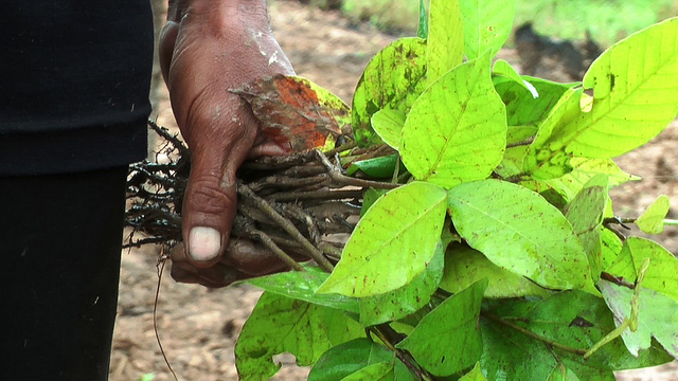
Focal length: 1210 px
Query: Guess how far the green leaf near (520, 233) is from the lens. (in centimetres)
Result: 66.4cm
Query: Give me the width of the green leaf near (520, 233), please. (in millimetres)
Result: 44mm
